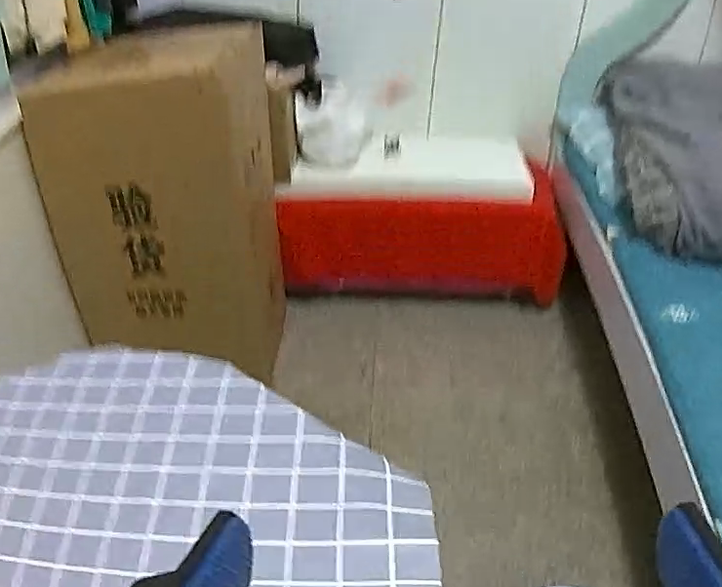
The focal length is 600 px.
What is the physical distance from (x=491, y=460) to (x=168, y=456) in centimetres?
97.2

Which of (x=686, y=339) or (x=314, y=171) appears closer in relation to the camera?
(x=686, y=339)

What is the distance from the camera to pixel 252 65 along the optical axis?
1.20 meters

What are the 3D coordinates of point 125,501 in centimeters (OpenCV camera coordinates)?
(-20.2, 16.6, 45.3)

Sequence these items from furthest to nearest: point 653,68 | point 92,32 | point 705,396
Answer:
1. point 653,68
2. point 92,32
3. point 705,396

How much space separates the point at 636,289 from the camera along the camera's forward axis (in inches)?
44.63

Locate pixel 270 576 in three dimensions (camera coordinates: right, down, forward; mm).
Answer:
(-71, 203, 399)

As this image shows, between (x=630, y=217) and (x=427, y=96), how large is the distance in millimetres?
726

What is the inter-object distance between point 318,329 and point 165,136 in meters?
0.79

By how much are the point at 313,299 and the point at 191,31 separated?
2.824ft

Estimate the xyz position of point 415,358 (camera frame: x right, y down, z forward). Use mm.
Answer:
(143, 172, 1583)

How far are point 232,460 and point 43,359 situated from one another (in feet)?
3.09

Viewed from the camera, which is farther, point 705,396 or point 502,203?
point 502,203

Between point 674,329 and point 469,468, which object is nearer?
point 674,329

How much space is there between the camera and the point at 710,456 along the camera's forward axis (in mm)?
780

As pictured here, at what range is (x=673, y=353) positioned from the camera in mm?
969

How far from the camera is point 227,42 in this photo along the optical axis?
1.12m

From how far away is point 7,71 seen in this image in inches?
42.54

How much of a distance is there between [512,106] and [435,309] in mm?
660

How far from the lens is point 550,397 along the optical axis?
4.786ft

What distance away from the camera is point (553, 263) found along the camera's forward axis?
1.60m

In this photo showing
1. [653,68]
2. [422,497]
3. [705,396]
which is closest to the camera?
[422,497]

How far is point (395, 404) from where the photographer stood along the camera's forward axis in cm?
145.8
